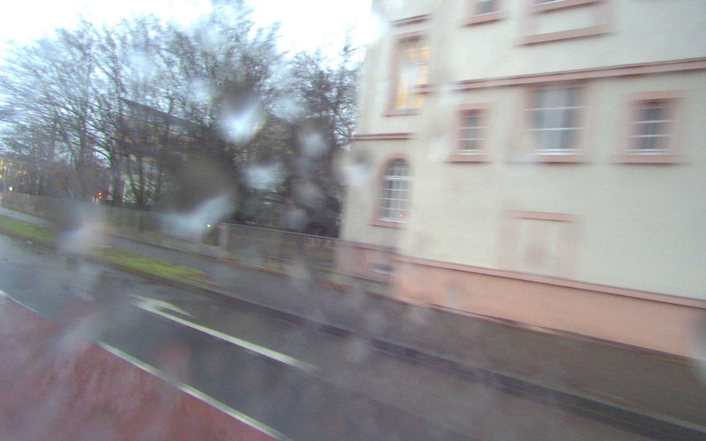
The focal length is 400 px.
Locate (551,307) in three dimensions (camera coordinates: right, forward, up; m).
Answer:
(3.73, 7.31, -1.57)

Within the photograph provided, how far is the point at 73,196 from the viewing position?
1035 inches

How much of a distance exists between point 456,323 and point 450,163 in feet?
10.7

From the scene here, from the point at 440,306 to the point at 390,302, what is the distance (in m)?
1.12

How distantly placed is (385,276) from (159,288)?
23.5ft

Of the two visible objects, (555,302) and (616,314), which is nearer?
(616,314)

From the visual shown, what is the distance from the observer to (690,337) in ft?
20.3

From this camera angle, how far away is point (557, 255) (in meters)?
7.39

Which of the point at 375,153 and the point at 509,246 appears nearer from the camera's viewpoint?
the point at 509,246

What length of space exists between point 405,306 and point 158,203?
24652 millimetres

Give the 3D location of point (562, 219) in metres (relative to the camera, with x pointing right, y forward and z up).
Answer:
(3.94, 7.39, 0.01)

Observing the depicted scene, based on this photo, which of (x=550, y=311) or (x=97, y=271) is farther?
(x=97, y=271)

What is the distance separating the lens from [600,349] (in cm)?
660

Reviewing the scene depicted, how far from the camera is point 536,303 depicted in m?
7.47

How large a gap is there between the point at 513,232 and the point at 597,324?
2.14 m

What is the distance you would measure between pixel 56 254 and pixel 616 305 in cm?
1453

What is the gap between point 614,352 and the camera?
6535mm

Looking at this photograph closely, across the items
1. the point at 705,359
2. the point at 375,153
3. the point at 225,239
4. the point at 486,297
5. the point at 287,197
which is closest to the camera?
the point at 705,359

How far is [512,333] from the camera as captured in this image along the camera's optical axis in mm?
7329

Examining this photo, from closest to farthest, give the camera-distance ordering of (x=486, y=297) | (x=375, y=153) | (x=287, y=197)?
1. (x=486, y=297)
2. (x=375, y=153)
3. (x=287, y=197)

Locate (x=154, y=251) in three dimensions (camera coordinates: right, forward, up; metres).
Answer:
(-7.15, 14.45, -1.08)

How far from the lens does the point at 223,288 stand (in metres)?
8.56

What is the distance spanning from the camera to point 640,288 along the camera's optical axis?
6.63 meters
